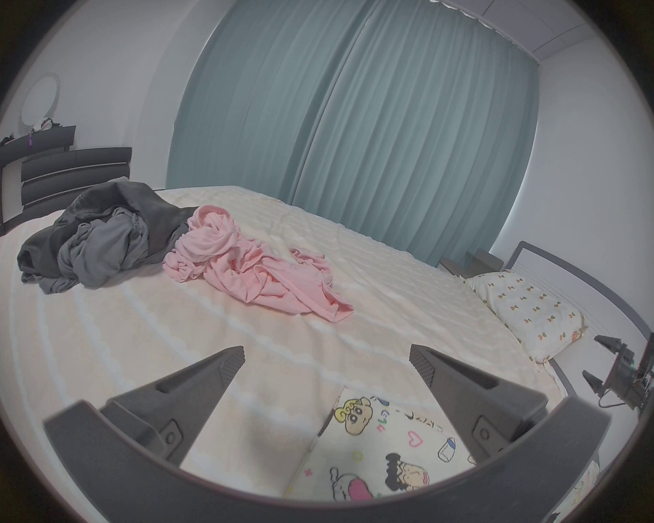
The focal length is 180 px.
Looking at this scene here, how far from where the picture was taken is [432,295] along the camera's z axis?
564mm

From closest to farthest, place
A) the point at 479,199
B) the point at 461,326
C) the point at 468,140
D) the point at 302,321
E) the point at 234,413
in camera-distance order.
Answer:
1. the point at 234,413
2. the point at 302,321
3. the point at 461,326
4. the point at 468,140
5. the point at 479,199

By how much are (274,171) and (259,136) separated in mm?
336

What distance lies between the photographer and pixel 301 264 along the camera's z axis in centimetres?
41.6

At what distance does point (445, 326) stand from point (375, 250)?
484mm

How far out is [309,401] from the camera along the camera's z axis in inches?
6.28

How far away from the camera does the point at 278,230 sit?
0.569 meters

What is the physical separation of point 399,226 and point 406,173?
15.22 inches

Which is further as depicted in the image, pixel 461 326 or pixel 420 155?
pixel 420 155

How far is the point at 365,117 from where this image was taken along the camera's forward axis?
101.3cm

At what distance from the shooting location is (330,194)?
49.60 inches

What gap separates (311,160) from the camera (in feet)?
3.918

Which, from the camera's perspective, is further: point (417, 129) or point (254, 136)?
point (254, 136)

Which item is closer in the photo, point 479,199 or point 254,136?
point 479,199

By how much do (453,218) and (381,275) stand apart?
1.104 m

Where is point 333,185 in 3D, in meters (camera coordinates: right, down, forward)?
(0.061, -0.553, 1.232)

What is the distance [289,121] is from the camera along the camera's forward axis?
3.649ft

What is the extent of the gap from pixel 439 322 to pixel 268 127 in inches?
63.87

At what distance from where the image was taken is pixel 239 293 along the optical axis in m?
0.251

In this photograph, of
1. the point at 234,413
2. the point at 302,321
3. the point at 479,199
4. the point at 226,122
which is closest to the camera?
the point at 234,413

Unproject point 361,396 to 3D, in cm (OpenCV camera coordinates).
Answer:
(4.3, 16.2, 17.7)

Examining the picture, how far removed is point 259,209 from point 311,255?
17.78 inches

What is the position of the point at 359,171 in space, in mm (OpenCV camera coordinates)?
(238, -639, 1161)
